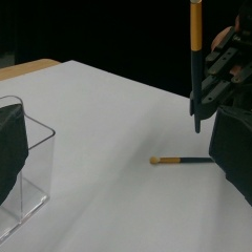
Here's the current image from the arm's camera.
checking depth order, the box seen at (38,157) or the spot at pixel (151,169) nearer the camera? The box seen at (38,157) is in front.
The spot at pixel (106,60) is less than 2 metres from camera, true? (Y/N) Y
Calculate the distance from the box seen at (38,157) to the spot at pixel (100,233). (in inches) Roughly 3.9 inches in a straight line.
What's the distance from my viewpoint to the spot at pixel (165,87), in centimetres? Around 114.5 centimetres.
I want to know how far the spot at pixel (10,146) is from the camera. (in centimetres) Roughly 8.0 centimetres.
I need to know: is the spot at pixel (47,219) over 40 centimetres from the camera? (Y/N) N
